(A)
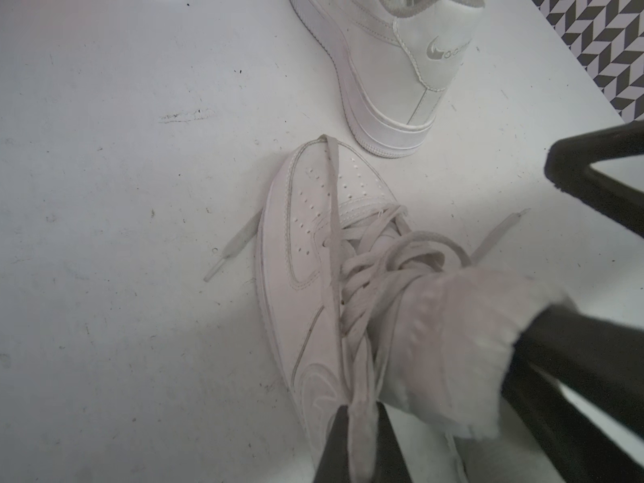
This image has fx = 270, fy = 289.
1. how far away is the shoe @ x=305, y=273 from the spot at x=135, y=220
Somewhere around 132 millimeters.
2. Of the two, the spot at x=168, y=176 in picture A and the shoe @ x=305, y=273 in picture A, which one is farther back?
The spot at x=168, y=176 in picture A, it's more distant.
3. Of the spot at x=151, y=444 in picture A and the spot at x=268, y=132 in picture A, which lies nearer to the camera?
Going with the spot at x=151, y=444 in picture A.
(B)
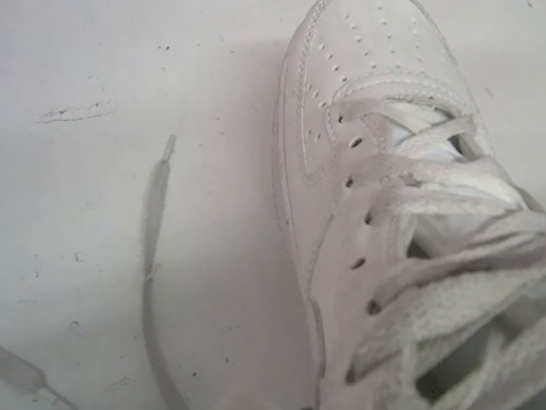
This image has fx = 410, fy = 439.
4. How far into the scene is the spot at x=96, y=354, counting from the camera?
Maybe 184 millimeters.
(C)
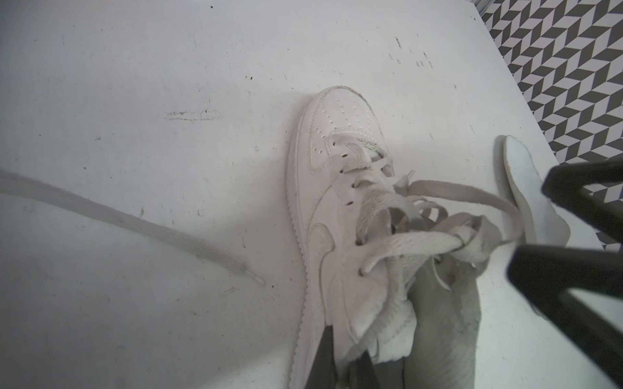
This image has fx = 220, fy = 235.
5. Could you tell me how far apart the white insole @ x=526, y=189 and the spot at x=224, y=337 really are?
434 millimeters or so.
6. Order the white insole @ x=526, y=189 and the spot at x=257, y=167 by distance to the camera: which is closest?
That would be the spot at x=257, y=167.
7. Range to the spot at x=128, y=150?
Looks like 162 millimeters.
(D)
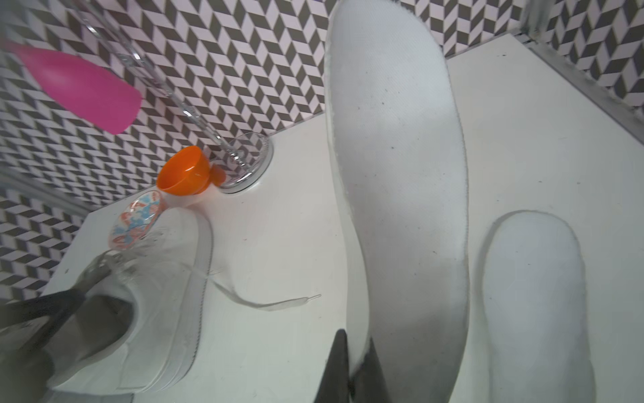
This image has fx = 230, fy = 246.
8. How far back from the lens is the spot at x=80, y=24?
The spot at x=80, y=24 sits about 352 millimeters away.
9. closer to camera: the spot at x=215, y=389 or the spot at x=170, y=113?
That's the spot at x=215, y=389.
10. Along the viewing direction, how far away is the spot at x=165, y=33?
Its depth is about 377 millimeters.
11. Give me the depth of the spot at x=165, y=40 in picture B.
270 millimeters from the camera.
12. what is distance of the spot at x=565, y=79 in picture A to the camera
Close to 411 millimeters.
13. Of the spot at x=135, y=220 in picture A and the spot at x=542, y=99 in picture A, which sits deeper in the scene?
the spot at x=542, y=99 in picture A
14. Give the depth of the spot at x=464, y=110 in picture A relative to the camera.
Roughly 324 millimeters from the viewpoint.
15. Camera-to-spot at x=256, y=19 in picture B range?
I'd estimate 292 millimeters.
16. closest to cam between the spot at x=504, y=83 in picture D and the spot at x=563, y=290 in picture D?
That's the spot at x=563, y=290 in picture D.
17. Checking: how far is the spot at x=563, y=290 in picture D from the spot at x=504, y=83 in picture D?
It's about 315 millimeters.
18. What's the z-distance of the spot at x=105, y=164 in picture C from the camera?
154 millimeters or so.
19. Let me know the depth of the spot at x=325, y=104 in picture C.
The depth is 192 millimeters.
